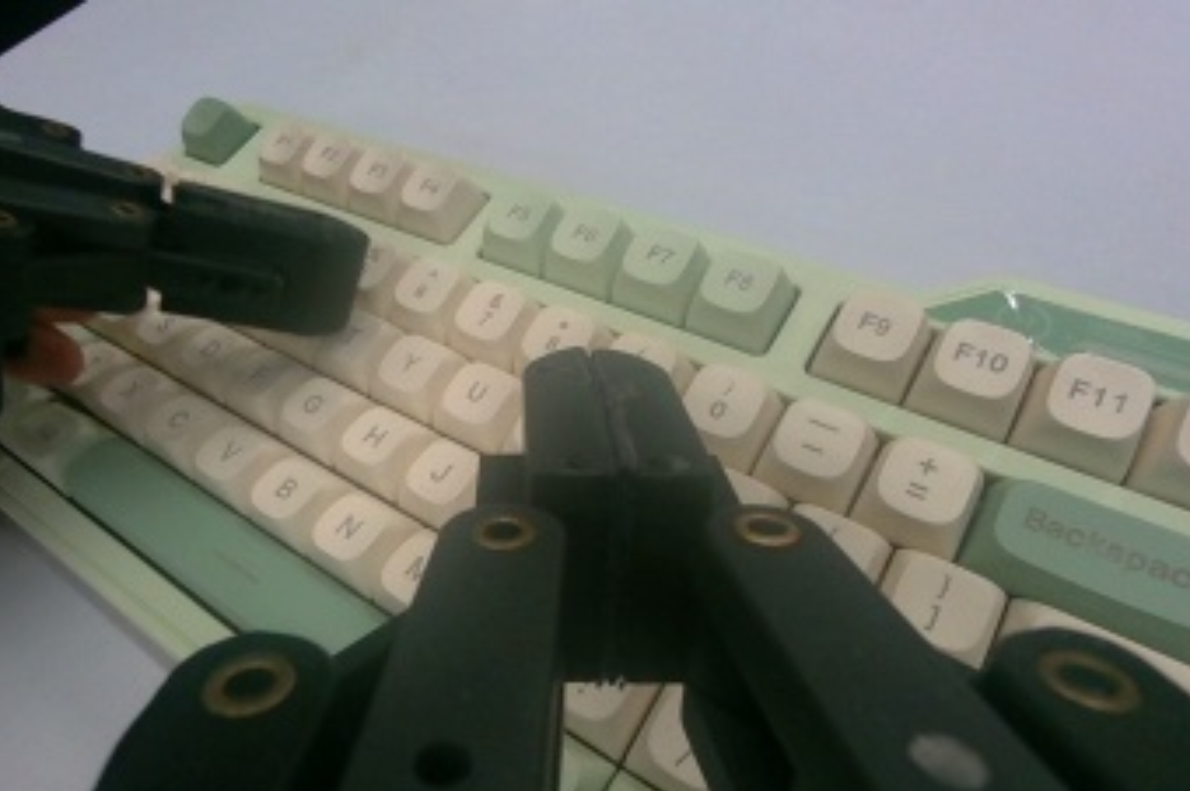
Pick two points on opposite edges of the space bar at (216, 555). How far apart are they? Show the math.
Actual size ≈ 1.8 cm
Edge pixels: (191, 593), (242, 518)
Size in pixels = √((242 − 191)² + (593 − 518)²) = 91 px
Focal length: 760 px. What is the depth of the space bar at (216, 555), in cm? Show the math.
Distance = focal length × actual size / size in pixels = 760 × 1.8 / 91 = 15.0 cm
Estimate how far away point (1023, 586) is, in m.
0.12
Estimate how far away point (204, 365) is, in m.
0.18
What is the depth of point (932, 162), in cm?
22.2
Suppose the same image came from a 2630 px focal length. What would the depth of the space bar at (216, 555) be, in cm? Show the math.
Distance = focal length × actual size / size in pixels = 2630 × 1.8 / 91 = 52.0 cm
